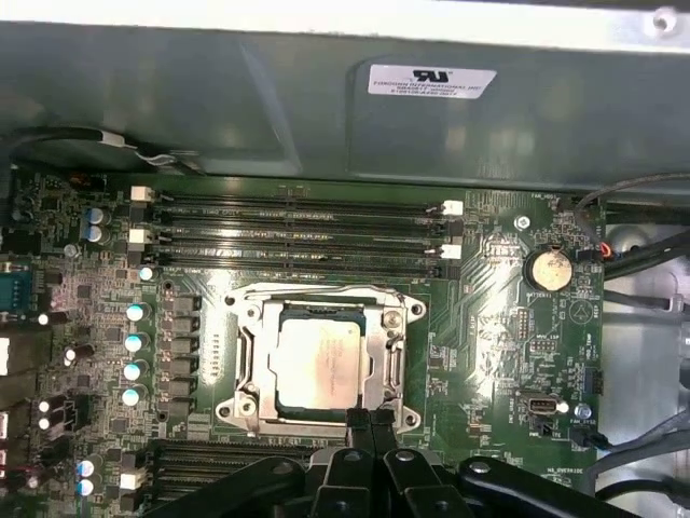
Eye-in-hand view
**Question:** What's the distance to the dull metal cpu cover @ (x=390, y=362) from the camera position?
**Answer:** 21.0 centimetres

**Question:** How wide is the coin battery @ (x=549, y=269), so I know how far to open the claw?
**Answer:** 2.4 centimetres

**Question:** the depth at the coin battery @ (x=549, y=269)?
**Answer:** 21.2 centimetres

